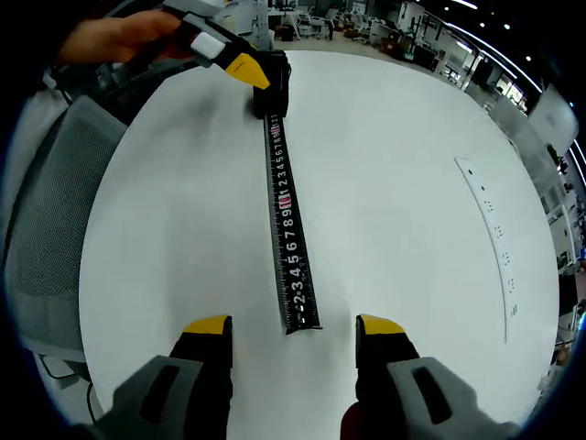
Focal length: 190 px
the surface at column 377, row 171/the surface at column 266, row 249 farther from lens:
surface at column 377, row 171
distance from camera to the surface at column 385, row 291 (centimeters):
15
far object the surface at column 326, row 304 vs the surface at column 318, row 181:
surface at column 318, row 181
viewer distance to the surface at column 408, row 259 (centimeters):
16
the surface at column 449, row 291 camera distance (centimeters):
14
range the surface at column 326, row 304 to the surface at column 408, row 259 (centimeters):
9
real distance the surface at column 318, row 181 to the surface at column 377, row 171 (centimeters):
7
